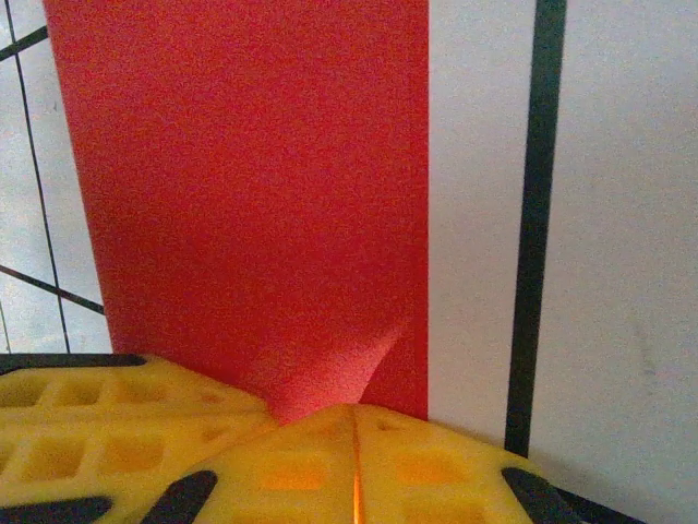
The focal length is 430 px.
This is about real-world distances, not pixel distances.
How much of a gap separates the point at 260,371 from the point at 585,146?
0.252 ft

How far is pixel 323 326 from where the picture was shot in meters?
0.083

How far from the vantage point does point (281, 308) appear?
8.9 cm

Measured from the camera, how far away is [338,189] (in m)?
0.074

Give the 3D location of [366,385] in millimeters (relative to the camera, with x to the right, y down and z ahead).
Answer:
(3, 22, 80)

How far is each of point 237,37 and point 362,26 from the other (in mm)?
29

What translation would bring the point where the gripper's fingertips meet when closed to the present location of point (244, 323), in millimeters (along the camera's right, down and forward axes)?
(-25, -22, 4)

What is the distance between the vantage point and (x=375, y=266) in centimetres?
7.3

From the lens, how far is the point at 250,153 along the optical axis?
0.085m

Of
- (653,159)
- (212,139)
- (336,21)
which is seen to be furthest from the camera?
(212,139)

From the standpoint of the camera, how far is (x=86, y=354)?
0.330 feet

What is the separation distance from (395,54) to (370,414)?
0.062 metres

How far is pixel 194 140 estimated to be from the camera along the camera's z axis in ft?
0.311

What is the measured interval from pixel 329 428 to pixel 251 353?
0.097ft

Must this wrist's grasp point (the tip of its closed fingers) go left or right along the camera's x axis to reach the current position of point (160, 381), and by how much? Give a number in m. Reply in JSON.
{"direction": "left", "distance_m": 0.043}

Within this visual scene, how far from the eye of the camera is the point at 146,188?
110 mm

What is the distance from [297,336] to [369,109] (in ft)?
0.151

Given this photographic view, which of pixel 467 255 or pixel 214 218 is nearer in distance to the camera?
pixel 467 255

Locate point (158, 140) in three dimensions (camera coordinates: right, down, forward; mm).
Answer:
(-46, -30, 103)

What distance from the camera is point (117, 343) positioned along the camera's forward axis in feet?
0.463

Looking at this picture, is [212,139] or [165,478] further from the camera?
[212,139]

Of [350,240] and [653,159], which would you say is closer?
[653,159]

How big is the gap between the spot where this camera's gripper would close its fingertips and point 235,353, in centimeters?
3.3

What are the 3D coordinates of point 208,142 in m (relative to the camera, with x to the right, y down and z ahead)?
(-0.030, -0.027, 0.092)

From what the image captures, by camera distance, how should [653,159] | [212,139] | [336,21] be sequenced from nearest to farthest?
[653,159] < [336,21] < [212,139]

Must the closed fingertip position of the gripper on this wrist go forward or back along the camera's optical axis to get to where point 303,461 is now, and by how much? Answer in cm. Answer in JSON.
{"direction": "back", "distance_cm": 2.3}
